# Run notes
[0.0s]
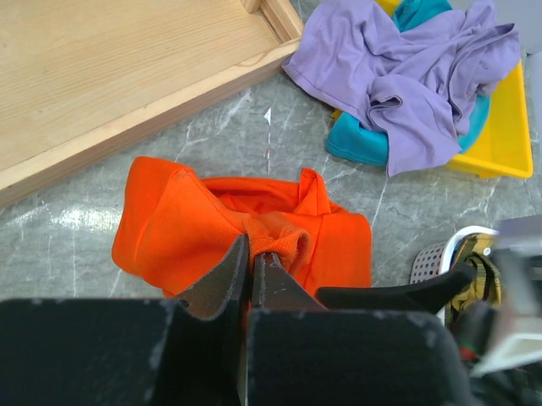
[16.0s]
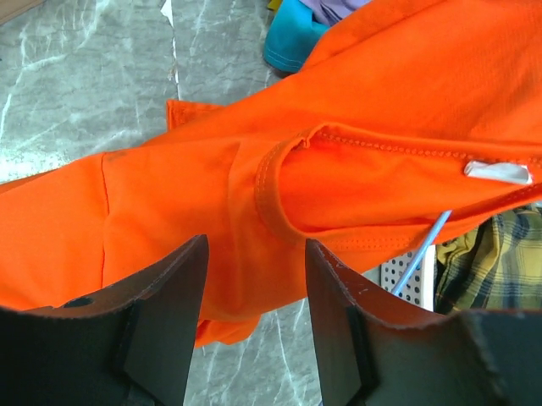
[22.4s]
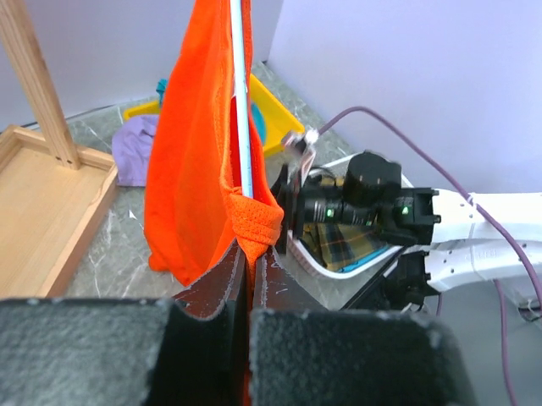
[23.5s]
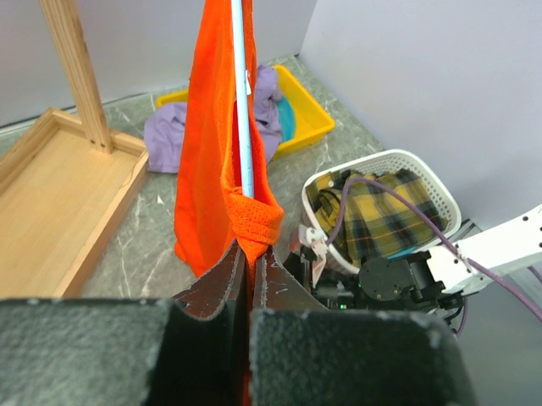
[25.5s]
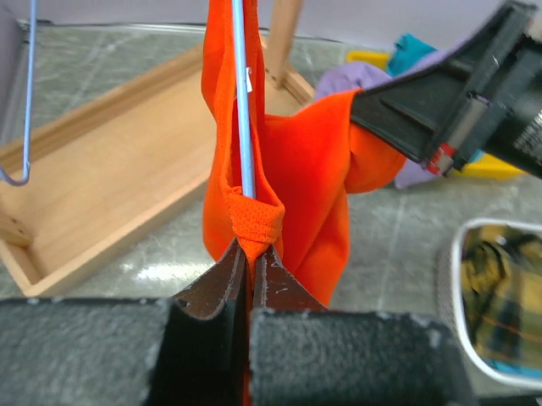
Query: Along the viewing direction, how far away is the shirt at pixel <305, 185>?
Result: approx. 259 mm
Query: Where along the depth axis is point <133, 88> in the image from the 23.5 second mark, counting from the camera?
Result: approx. 820 mm
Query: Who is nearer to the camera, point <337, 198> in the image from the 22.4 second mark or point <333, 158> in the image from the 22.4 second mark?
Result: point <337, 198> in the image from the 22.4 second mark
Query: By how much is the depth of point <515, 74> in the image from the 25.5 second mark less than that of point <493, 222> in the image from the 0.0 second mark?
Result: 414 mm
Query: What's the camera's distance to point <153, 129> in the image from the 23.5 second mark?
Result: approx. 699 mm
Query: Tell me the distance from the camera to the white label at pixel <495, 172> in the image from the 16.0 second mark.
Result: approx. 148 mm
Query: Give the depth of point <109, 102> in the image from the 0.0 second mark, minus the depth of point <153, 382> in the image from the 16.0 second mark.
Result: 305 mm
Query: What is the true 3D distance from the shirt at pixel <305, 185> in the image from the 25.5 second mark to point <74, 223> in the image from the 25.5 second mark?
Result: approx. 441 mm
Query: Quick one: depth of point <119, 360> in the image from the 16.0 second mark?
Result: approx. 65 mm
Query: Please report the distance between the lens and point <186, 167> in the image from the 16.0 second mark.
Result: approx. 192 mm
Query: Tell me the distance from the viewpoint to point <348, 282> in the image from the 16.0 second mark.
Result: approx. 94 mm
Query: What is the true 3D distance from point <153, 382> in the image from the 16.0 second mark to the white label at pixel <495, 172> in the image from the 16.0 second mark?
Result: approx. 159 mm
